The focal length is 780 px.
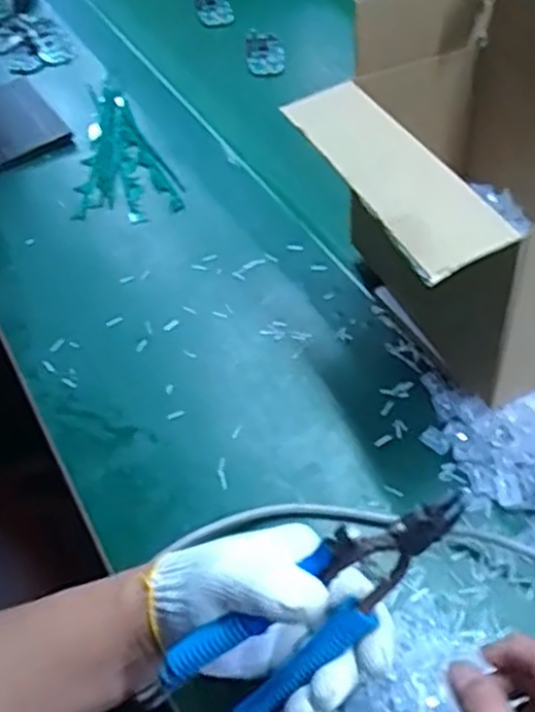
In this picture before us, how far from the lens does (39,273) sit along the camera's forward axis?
2.387 feet

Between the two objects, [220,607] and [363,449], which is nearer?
[220,607]

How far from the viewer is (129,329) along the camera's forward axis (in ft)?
2.239

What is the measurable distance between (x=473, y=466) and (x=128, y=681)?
0.273 m

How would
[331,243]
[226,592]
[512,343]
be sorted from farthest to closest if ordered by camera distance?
[331,243]
[512,343]
[226,592]

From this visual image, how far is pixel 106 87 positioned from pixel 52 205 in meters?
0.216

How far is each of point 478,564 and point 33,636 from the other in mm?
285

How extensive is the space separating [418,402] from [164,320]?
0.233m

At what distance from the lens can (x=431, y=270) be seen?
1.497 ft

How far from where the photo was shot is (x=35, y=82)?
96.3cm

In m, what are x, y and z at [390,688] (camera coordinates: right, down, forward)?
(0.073, 0.196, 0.466)

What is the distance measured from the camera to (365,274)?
0.706 metres

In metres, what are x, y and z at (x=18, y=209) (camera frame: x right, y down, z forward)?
(-0.251, -0.148, 0.790)

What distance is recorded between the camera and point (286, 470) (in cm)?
58.4

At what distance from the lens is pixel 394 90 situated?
2.075ft

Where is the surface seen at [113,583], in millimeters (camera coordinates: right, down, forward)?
(-91, 135, 472)

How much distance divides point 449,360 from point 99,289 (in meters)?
0.318

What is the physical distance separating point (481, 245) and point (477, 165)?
0.274 m

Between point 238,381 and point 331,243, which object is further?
point 331,243

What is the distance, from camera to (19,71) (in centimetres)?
96.8

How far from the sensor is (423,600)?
508mm

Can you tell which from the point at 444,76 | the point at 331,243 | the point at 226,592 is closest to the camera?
the point at 226,592
